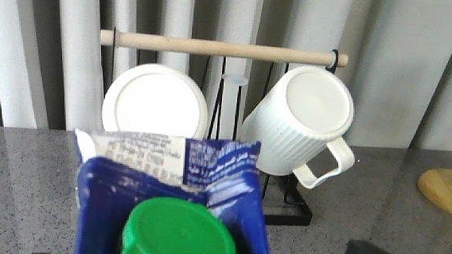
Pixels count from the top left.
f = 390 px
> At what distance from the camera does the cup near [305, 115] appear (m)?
0.343 m.
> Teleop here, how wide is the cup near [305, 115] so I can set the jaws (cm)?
9.9 cm.
